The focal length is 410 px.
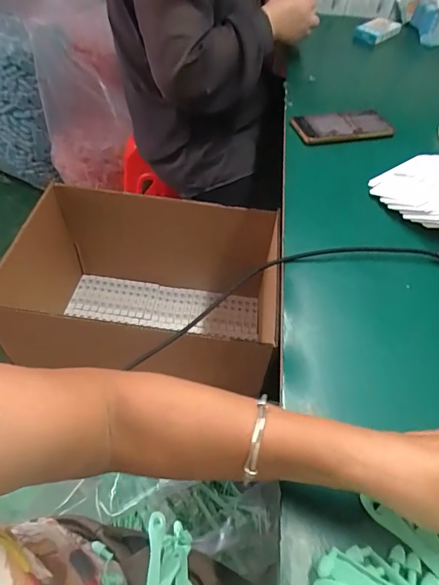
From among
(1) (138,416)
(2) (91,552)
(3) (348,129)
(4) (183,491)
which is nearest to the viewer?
(1) (138,416)

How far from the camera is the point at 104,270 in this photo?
3.748 feet

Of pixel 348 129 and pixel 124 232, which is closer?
pixel 348 129

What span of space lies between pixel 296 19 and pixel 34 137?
1264mm

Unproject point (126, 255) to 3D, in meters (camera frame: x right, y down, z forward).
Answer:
(-0.244, -0.098, 1.090)

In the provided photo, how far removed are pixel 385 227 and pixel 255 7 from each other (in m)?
0.520

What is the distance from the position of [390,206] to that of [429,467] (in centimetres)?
38.1

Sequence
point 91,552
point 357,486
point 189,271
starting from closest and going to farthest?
point 357,486
point 91,552
point 189,271

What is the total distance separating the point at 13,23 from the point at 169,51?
1254 mm

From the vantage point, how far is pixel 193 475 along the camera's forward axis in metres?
0.307

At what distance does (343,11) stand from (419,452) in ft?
3.436

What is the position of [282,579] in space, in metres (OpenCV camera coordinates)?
(0.045, 0.206, 0.298)

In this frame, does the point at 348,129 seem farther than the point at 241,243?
No

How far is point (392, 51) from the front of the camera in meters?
0.986

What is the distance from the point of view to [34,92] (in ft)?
5.195

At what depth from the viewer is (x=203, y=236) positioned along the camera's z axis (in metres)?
0.985

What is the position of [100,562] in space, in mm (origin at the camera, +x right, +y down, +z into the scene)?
(-115, 260, 399)

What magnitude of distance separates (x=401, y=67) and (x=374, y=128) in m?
0.474

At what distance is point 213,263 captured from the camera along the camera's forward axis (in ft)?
3.443

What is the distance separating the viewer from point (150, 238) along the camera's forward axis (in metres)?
1.028

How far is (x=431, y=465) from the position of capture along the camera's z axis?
0.264m

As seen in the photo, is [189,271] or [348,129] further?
[189,271]

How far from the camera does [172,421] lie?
295mm
